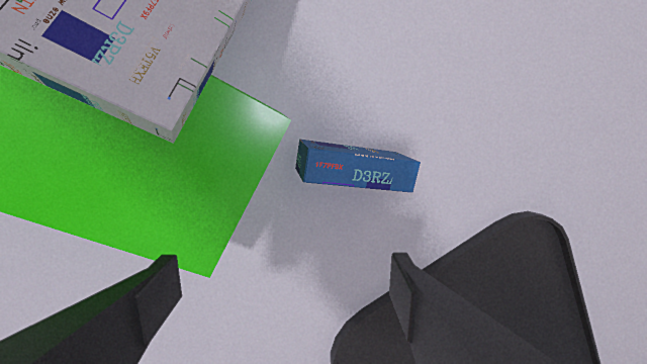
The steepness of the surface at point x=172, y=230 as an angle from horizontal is 0°.
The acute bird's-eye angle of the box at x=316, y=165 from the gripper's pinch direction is 9°.
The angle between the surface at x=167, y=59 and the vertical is 63°.
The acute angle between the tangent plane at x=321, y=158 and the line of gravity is 90°.
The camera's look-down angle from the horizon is 69°.
